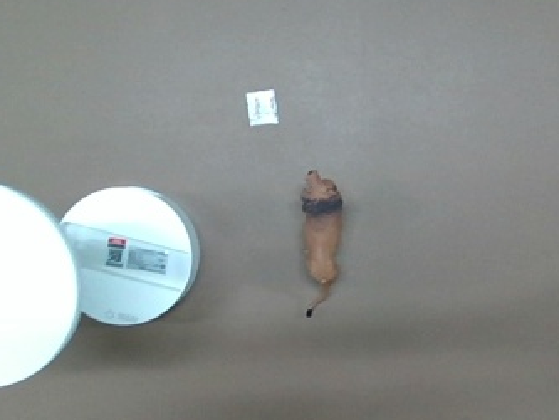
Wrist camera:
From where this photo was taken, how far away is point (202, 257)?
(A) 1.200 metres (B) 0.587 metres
(B)

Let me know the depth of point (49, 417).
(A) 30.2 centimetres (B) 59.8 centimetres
(B)

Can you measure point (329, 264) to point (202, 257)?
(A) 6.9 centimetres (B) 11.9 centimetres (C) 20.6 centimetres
(B)

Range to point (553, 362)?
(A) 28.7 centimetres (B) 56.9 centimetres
(B)

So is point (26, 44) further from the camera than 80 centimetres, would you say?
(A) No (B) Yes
(A)

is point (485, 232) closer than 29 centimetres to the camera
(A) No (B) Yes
(A)

